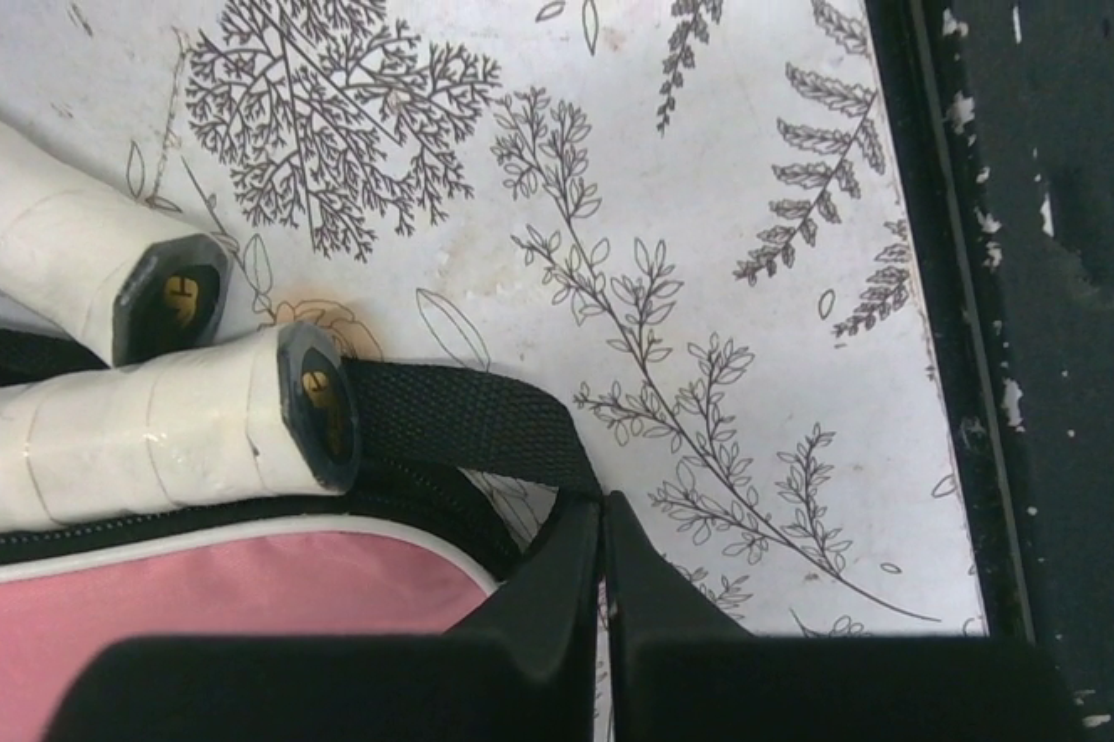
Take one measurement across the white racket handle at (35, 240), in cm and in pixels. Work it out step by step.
Real size ≈ 2.5 cm
Endpoints: (6, 294), (75, 170)
Size in pixels = √((75 − 6)² + (294 − 170)²) = 142 px
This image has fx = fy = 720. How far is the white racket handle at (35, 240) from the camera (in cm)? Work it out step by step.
Depth = focal length × real size / size in pixels = 720 × 2.5 / 142 = 12.7 cm
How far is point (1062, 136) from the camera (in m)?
0.11
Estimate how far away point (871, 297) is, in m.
0.12
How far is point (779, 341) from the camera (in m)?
0.13
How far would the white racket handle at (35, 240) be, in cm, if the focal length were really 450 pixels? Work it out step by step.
Depth = focal length × real size / size in pixels = 450 × 2.5 / 142 = 7.9 cm
